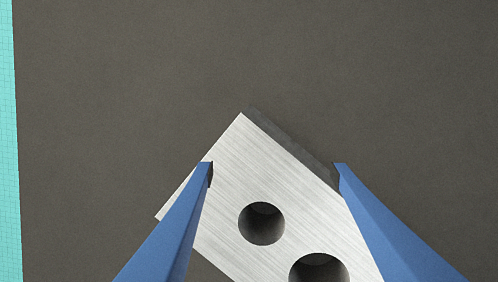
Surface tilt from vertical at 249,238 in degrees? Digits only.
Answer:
1
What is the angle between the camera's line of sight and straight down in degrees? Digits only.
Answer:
13
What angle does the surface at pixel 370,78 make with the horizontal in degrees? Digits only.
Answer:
0
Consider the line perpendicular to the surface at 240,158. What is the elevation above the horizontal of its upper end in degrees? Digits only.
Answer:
90
